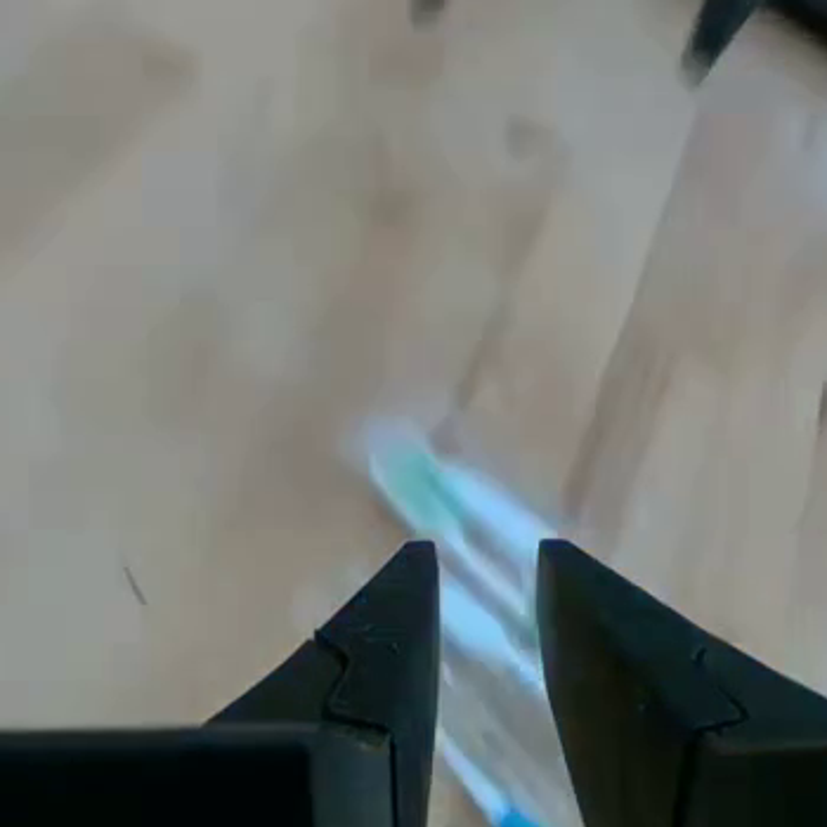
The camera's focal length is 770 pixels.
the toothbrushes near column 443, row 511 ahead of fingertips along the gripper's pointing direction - 4.9 in
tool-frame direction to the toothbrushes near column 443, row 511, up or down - down
